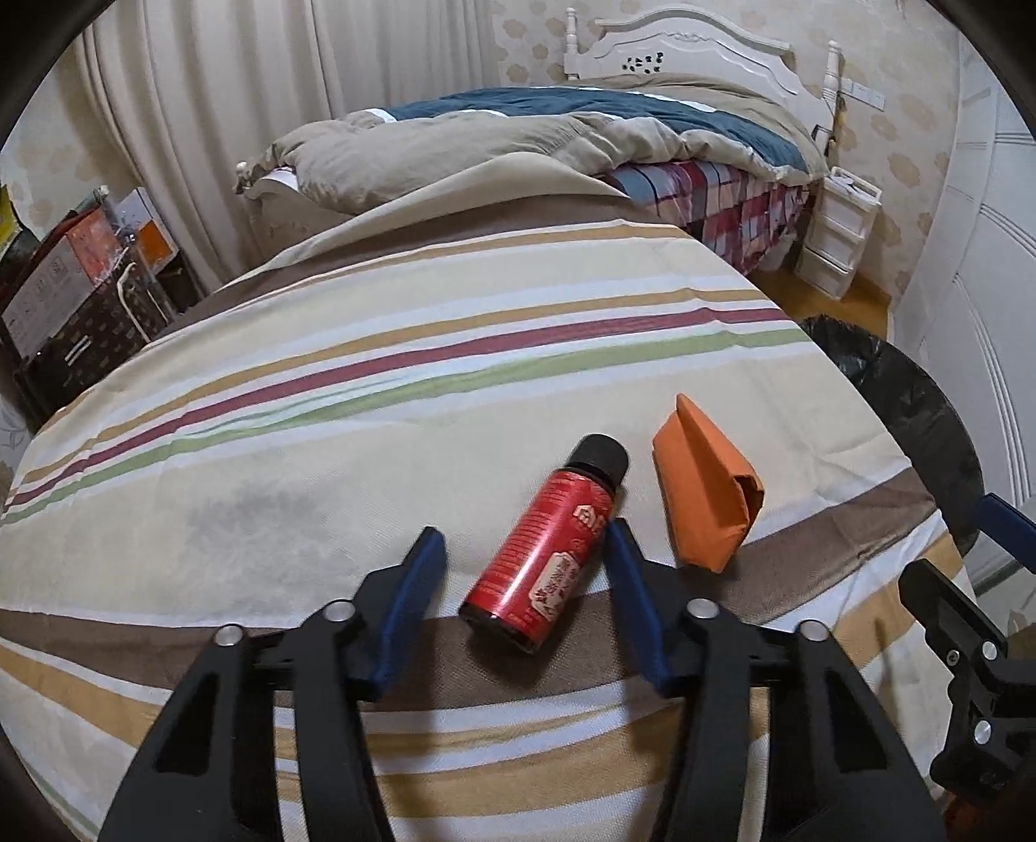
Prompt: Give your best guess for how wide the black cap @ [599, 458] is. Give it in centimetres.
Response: 1.8

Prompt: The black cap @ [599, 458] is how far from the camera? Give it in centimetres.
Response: 12.2

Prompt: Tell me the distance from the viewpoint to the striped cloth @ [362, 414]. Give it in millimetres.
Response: 163

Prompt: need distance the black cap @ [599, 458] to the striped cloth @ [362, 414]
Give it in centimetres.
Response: 10.3

